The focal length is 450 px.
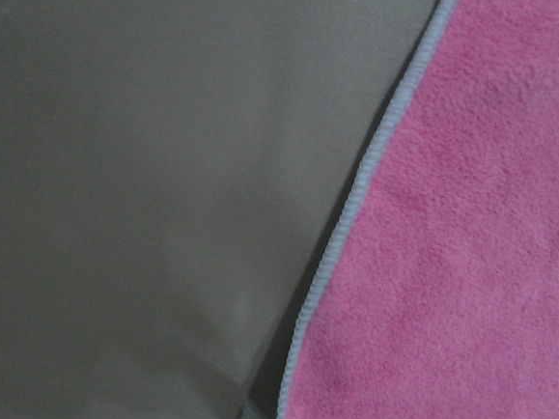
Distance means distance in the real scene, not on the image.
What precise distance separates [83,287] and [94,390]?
36 millimetres

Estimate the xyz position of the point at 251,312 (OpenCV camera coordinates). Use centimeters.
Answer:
(-1.0, 3.7, 16.3)

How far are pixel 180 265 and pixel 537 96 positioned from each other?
157 mm

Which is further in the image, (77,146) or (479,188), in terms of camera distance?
(479,188)

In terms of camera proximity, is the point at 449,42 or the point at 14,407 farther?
the point at 449,42

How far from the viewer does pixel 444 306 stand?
18.1 cm

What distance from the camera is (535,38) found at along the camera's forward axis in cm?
17.8

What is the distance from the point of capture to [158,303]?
0.154 meters

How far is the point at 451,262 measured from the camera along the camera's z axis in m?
0.179

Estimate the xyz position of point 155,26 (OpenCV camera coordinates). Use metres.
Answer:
(-0.040, -0.059, 0.144)

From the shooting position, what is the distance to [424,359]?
0.182m

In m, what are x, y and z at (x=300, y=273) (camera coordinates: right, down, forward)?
(0.008, 0.024, 0.166)

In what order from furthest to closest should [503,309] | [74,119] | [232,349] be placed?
[503,309], [232,349], [74,119]

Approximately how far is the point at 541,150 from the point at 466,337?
0.085 metres

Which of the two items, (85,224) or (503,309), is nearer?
(85,224)

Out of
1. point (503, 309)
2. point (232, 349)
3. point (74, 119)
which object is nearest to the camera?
point (74, 119)

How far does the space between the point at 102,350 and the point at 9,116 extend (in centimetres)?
8.0

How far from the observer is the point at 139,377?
15.5 centimetres

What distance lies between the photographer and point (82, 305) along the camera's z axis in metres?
0.148

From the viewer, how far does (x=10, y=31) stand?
0.133m

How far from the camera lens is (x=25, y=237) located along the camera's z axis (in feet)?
0.462

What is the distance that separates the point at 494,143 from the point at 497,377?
0.102 meters

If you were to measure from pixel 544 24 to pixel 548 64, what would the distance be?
16 millimetres
